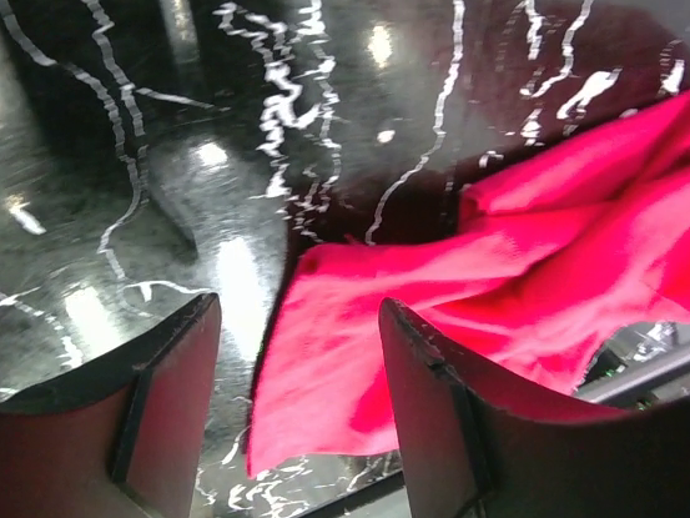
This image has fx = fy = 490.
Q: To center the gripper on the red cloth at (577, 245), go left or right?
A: right
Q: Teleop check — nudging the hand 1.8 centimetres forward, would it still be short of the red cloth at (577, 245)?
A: yes
